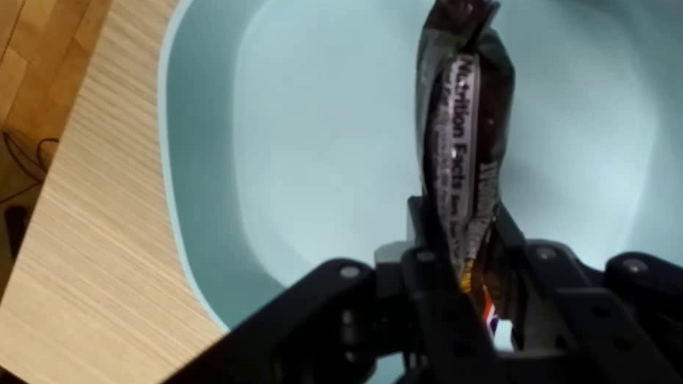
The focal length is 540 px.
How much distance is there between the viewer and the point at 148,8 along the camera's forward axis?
0.211m

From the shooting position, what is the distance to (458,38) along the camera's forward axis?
0.138 m

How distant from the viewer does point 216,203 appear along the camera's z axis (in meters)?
0.233

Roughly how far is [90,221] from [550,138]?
0.219 metres

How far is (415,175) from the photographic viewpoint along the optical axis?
0.697ft

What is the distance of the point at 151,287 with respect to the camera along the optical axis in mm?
284

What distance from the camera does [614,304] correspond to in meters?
0.103

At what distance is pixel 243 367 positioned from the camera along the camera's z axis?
0.309 ft

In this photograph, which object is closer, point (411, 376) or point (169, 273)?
point (411, 376)

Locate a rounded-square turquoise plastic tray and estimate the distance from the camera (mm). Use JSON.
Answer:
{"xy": [330, 130], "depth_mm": 214}

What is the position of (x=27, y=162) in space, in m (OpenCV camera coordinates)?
(-0.672, -0.064, 1.178)

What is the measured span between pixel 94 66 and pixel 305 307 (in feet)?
0.567

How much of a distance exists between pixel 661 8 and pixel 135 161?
0.698ft

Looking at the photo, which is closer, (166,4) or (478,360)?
(478,360)

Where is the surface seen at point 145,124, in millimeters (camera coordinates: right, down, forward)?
(-85, -30, 237)

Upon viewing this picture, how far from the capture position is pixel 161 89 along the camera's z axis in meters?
0.191

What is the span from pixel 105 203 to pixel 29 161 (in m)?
1.066

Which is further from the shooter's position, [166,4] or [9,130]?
[9,130]
